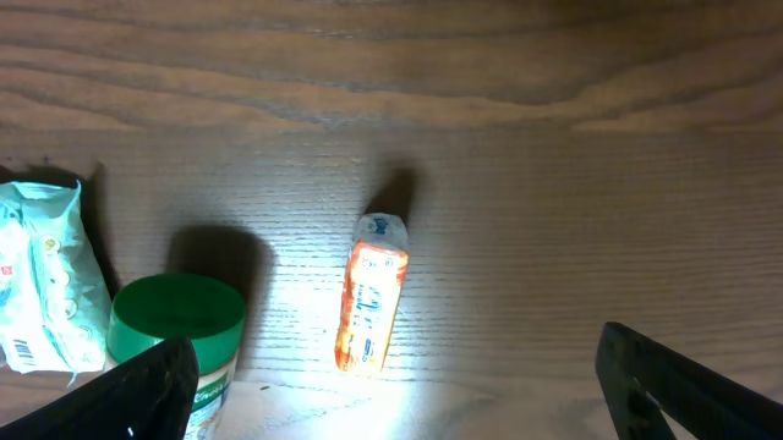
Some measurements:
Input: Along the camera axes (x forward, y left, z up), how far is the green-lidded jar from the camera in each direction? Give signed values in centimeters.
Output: (21.0, 11.4, -4.6)
